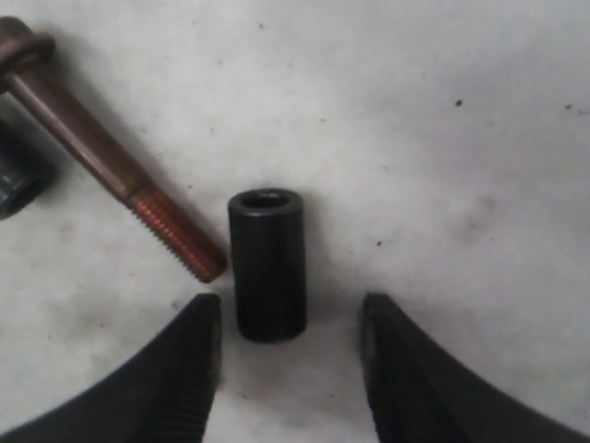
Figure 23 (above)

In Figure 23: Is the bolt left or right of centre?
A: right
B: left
B
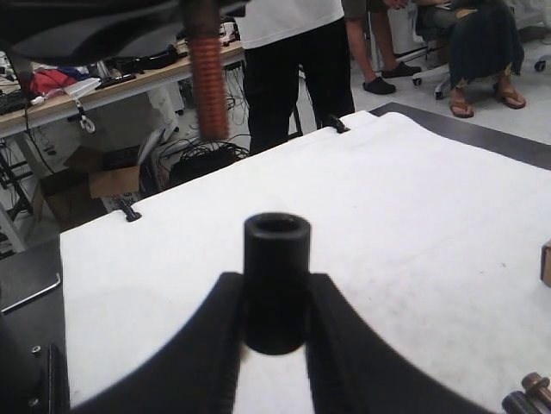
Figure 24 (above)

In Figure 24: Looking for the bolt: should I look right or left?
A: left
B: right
B
